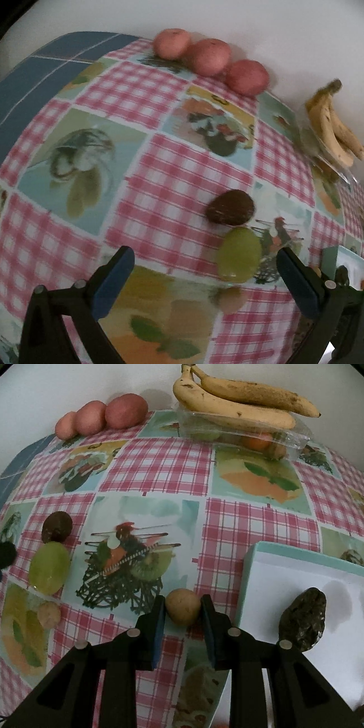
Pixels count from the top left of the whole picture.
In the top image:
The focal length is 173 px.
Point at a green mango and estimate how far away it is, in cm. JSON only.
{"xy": [239, 254], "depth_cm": 13.1}
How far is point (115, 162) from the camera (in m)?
0.149
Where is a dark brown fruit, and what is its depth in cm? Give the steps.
Location: (231, 207)
Opposite edges: (209, 221), (252, 199)
Apparent span = sqrt((252 - 209)^2 + (221 - 199)^2) = 48 px
Real span: about 4.5 cm
Depth = focal length * real span / apparent span = 173 * 4.5 / 48 = 16.2 cm
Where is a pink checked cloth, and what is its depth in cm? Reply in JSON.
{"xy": [157, 190], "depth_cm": 15.7}
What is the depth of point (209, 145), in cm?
19.4
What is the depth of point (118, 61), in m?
0.191
